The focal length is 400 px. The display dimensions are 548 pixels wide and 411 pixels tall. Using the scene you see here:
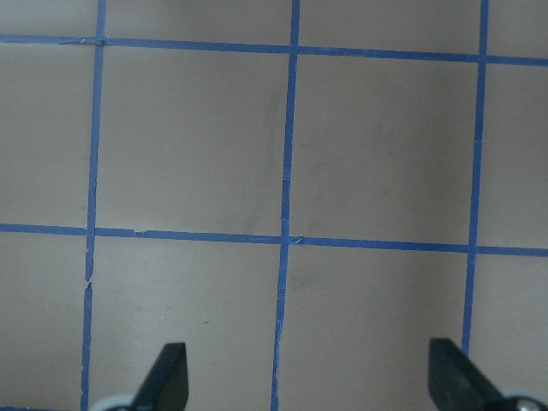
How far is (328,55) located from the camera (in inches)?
19.47

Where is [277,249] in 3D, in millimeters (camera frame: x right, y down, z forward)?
(3, 54, 502)

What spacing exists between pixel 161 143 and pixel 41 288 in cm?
24.0

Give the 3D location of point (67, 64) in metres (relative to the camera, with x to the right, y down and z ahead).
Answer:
(-0.260, -0.178, 0.495)

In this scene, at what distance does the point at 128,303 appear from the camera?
504 mm

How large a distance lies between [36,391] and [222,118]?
0.423 m

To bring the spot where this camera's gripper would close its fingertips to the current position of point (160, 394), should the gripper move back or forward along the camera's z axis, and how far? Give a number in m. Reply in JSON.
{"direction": "back", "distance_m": 0.047}

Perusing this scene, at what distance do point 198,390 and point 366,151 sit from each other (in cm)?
37.1

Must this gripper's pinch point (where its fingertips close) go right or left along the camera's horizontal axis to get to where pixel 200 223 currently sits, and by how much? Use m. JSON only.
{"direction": "left", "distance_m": 0.106}

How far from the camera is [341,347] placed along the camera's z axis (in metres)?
0.506

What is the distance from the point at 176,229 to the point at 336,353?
0.839ft

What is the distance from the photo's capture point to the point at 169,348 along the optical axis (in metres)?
0.140

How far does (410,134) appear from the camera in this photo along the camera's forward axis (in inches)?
19.58

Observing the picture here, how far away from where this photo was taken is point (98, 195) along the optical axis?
50.0cm

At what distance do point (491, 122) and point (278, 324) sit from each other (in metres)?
0.369

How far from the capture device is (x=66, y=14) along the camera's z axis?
49.4 centimetres

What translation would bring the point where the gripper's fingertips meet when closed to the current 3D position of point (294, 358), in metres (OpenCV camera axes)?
(0.012, 0.135, 0.346)

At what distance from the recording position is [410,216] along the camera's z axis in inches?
19.71

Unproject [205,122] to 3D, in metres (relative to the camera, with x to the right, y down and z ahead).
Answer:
(-0.088, -0.105, 0.497)

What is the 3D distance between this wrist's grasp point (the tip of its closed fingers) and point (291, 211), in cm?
34.4

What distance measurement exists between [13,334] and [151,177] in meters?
0.268

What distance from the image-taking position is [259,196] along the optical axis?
500 millimetres
